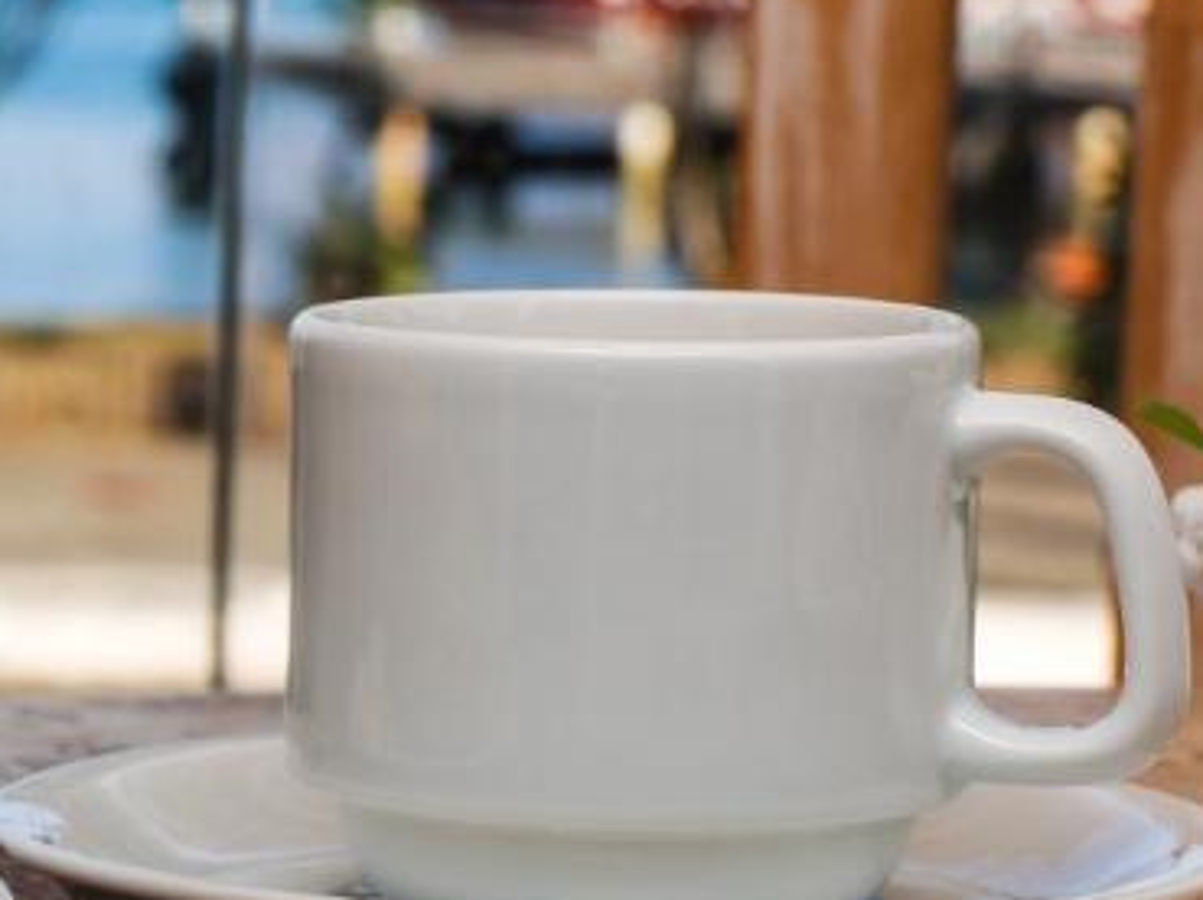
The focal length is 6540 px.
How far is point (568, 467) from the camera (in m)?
0.763
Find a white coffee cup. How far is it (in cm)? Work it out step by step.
Pixel: (669, 591)
Opposite edges: (295, 585), (1185, 604)
Apparent span = √((1185 - 295)² + (604 - 585)²) = 890 px
Actual span ≈ 10.5 cm
Depth = focal length · actual span / apparent span = 6540 · 10.5 / 890 = 77.2 cm
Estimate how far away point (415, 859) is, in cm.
78.8
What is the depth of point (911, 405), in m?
0.769
